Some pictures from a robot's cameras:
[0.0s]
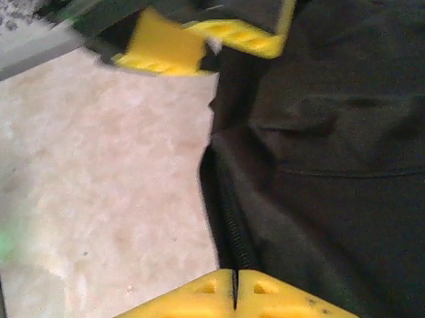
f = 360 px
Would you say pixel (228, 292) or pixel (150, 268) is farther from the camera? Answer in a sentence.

Pixel (150, 268) sits farther back.

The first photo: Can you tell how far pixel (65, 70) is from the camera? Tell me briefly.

Roughly 48.9 cm from the viewpoint.

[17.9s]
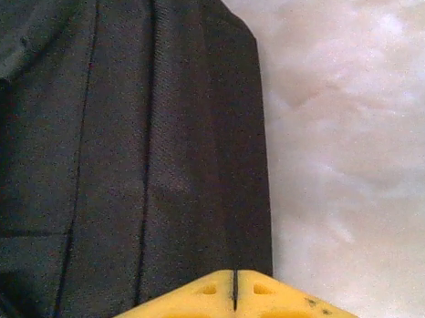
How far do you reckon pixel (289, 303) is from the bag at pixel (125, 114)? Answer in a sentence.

My estimate is 10.2 cm.

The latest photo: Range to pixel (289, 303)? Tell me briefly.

Approximately 7.2 cm.

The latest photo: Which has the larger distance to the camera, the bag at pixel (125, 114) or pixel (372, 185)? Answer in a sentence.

Pixel (372, 185) is further.

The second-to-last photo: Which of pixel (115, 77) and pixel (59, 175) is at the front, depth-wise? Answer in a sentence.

Pixel (59, 175) is the nearer one.

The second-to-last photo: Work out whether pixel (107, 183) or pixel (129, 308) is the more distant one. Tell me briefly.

Looks like pixel (107, 183).

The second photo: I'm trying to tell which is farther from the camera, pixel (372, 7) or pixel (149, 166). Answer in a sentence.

Pixel (372, 7) is further.

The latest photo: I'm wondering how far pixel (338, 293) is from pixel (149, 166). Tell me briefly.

roughly 12.5 cm

